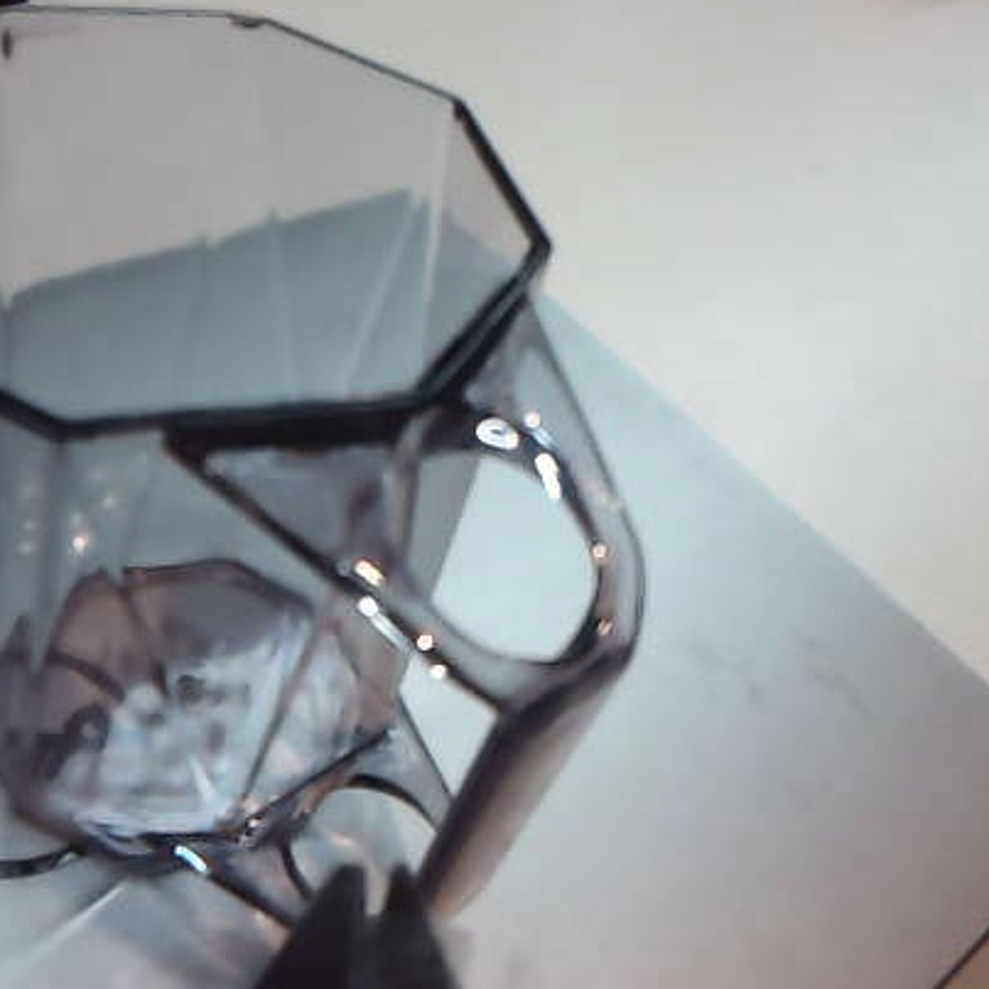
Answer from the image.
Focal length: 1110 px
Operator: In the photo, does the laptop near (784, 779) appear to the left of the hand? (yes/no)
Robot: No.
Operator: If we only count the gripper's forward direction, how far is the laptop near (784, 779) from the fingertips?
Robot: Roughly 8.6 cm.
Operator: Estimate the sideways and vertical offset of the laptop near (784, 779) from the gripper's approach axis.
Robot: Right by 6.3 cm and down by 7.0 cm.
